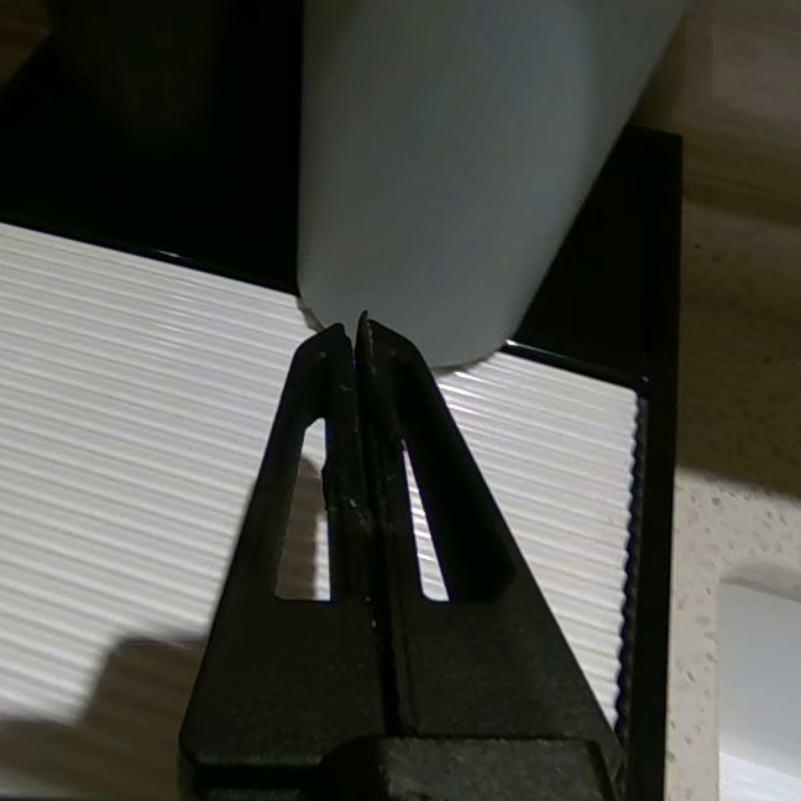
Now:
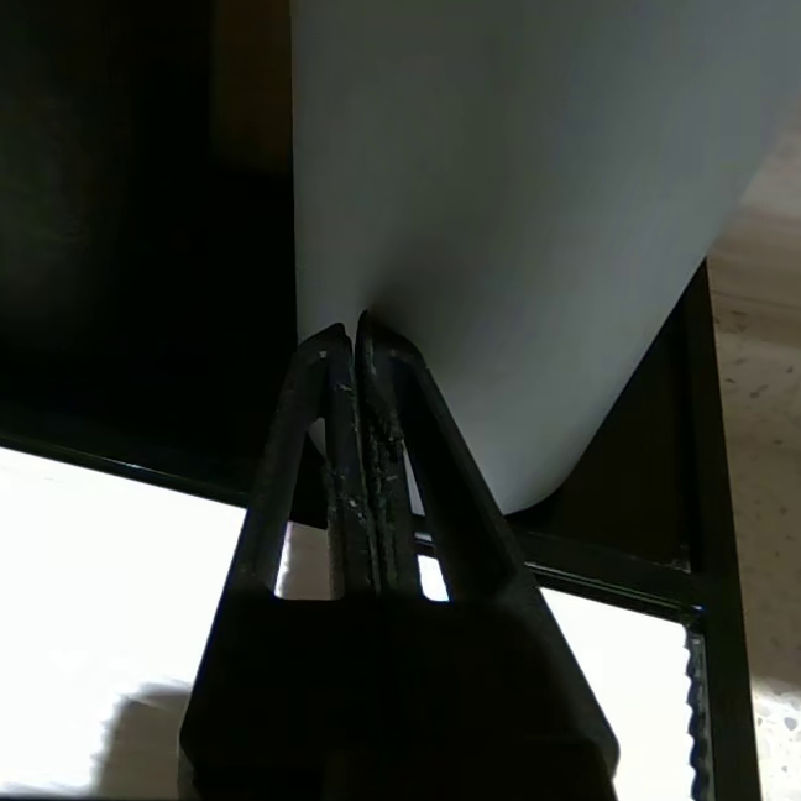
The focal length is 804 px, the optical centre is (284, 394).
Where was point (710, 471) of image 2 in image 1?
[665, 293]
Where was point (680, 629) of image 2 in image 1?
[631, 393]
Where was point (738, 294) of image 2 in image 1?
[707, 173]
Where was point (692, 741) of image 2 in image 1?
[632, 460]
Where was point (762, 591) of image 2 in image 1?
[707, 411]
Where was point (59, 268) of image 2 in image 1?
[191, 119]
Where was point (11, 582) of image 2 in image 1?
[157, 346]
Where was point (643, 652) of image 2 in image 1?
[603, 406]
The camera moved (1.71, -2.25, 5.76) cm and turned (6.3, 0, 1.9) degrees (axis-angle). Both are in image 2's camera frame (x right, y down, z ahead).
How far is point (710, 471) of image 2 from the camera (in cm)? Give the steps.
In image 1: (665, 293)
Lens distortion: small
Without the rotation = (665, 293) rotated by (-6.3, 0, -1.9) degrees = (660, 369)
Parallax in y = 369 − 471 = -102 px
Pixels from centre = 369 − 394 = -25 px
Depth = (focal length × move down − pixels from centre × move ahead) ÷ parallax = (804 × (-2.25) − (-25) × 5.76) ÷ (-102) = (-1809 − (-144)) ÷ (-102) = -1665 ÷ (-102) = 16.3 cm
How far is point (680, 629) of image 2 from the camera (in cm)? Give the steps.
In image 1: (631, 393)
Lens distortion: small
Without the rotation = (631, 393) rotated by (-6.3, 0, -1.9) degrees = (634, 470)
Parallax in y = 470 − 629 = -159 px
Pixels from centre = 470 − 394 = 76 px
Depth = (focal length × move down − pixels from centre × move ahead) ÷ parallax = (804 × (-2.25) − 76 × 5.76) ÷ (-159) = (-1809 − 437.76) ÷ (-159) = -2246.76 ÷ (-159) = 14.1 cm
